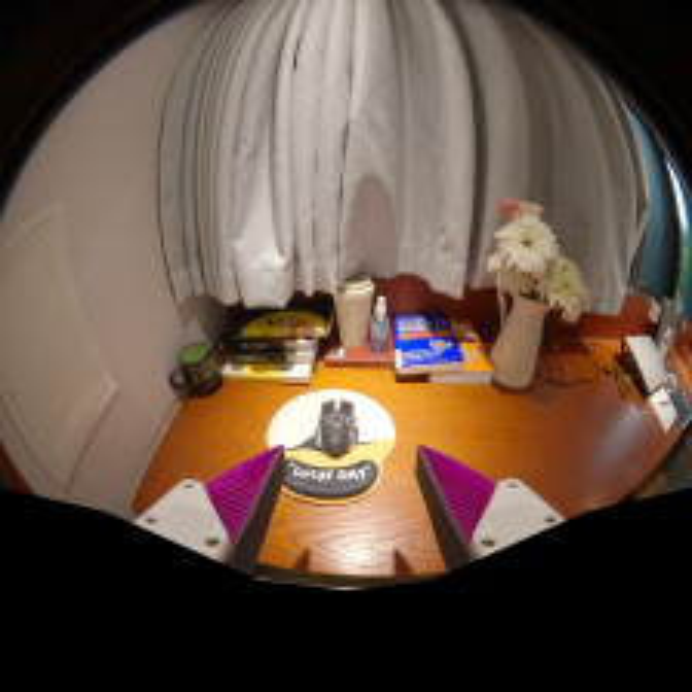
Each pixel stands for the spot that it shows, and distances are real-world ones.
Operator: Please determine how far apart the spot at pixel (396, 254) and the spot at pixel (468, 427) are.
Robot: Approximately 0.402 metres
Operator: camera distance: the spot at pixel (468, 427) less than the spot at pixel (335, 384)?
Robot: Yes
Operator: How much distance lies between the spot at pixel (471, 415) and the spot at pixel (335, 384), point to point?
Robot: Approximately 0.294 metres
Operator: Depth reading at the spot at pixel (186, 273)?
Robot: Approximately 0.509 metres
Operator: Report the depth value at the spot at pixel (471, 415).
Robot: Approximately 0.486 metres
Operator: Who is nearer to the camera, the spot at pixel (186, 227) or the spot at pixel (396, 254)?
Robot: The spot at pixel (186, 227)
